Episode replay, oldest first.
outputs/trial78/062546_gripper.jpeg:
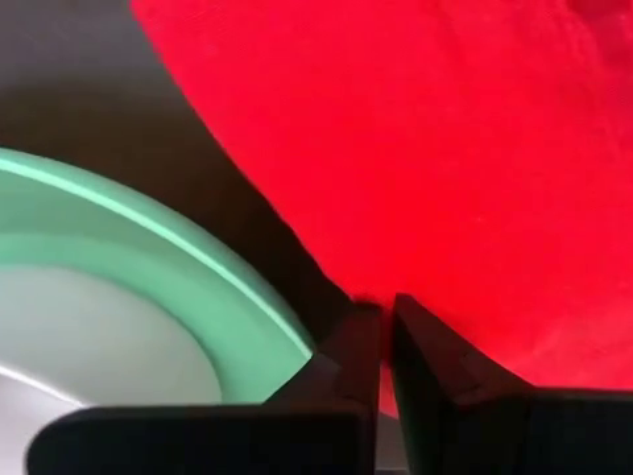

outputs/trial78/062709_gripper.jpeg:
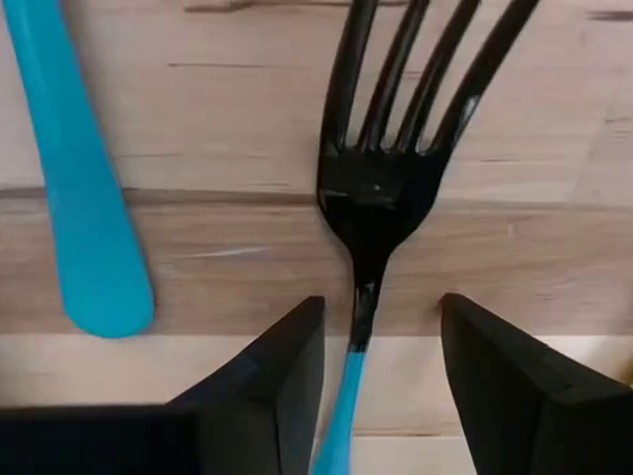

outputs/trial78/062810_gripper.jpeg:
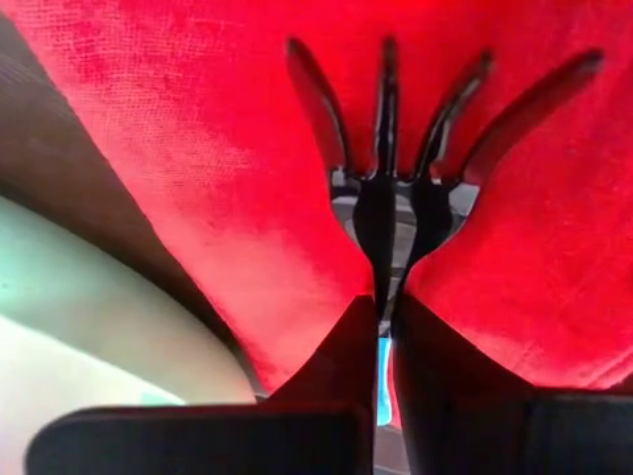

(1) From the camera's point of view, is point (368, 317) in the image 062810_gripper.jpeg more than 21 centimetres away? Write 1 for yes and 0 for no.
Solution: 0
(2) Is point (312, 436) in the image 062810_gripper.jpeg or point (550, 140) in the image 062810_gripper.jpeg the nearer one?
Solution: Point (312, 436) in the image 062810_gripper.jpeg
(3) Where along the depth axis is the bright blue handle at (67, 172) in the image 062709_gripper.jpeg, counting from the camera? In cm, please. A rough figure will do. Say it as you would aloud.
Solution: Eight centimetres
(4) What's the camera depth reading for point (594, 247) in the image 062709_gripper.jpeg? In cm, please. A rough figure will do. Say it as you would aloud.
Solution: Ten centimetres
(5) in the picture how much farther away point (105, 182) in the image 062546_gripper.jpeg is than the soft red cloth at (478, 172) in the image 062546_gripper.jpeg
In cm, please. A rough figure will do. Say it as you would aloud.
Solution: Two centimetres
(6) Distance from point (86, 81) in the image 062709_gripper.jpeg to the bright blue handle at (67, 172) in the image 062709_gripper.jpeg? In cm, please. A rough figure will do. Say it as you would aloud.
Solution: Two centimetres
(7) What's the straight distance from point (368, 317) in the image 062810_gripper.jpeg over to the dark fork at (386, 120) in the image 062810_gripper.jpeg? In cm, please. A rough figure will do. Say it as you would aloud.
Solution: Four centimetres
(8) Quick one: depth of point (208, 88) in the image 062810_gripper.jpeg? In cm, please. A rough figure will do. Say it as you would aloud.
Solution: Eight centimetres
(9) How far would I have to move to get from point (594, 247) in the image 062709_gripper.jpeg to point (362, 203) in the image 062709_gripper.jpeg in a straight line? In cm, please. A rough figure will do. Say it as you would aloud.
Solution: Six centimetres
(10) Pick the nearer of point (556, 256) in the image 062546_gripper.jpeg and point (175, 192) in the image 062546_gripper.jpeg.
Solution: Point (556, 256) in the image 062546_gripper.jpeg
